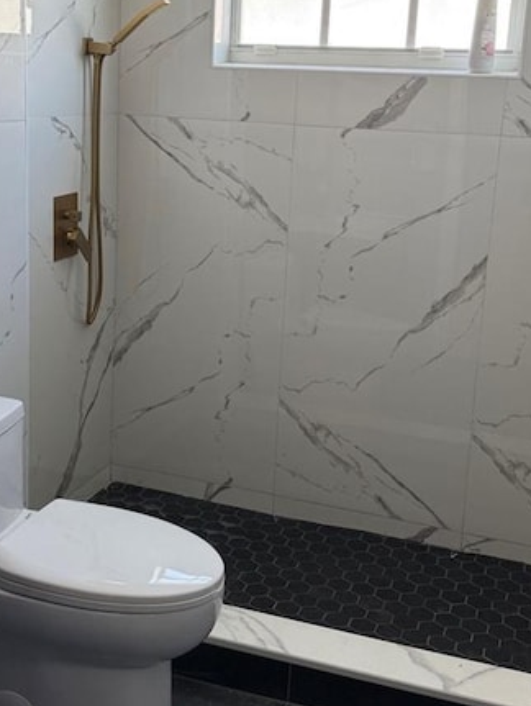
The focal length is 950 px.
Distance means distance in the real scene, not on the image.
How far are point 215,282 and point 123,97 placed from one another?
2.15 feet

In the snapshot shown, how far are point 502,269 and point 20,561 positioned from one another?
157 cm

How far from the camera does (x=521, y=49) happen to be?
2604 mm

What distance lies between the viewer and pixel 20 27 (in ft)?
7.49

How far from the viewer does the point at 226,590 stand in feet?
8.74

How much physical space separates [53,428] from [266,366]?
2.26 ft

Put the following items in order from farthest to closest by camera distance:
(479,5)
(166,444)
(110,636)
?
(166,444) > (479,5) > (110,636)

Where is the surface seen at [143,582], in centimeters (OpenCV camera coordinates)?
(-24, 44, 189)

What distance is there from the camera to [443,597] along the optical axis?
2.71 meters

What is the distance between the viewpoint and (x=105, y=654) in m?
1.94

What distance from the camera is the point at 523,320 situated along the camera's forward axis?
2.76 meters

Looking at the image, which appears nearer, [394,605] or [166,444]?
[394,605]

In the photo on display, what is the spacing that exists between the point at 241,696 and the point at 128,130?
169 cm

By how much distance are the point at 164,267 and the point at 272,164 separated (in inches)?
19.4

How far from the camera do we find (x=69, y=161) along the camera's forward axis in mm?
2699

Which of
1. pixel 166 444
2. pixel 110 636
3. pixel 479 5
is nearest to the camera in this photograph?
pixel 110 636

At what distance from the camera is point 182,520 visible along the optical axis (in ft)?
9.99

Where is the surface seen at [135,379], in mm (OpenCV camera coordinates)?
(-435, 84, 3164)

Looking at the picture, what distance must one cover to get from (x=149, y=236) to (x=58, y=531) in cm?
123

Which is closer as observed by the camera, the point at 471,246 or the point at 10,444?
the point at 10,444

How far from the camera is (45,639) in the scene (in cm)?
195

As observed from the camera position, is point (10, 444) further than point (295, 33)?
No

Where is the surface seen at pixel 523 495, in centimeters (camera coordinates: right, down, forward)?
(76, 41, 288)
